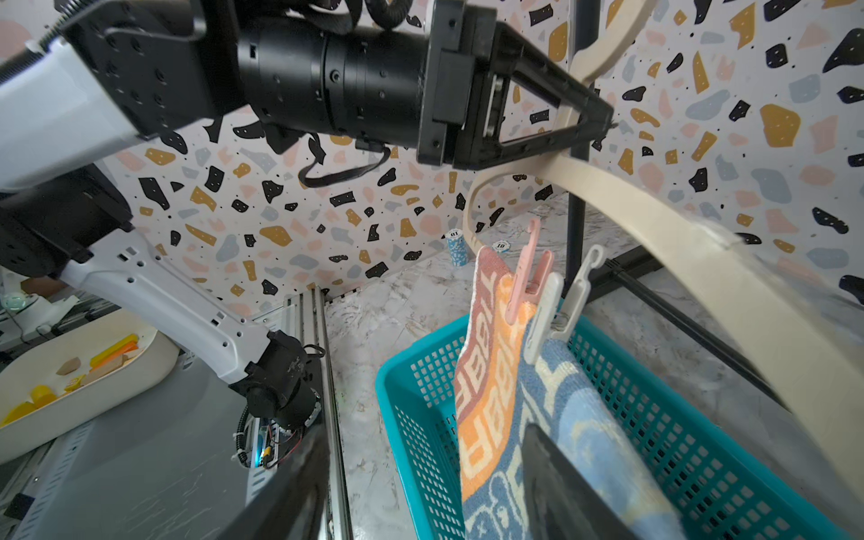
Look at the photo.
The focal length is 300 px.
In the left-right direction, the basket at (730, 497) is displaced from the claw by 9.9 in to the right.
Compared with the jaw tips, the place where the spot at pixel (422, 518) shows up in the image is lower.
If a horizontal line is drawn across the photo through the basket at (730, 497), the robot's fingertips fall above it.
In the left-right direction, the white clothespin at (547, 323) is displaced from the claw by 2.8 in to the right.
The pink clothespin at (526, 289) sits 5.6 in from the gripper's fingertips.
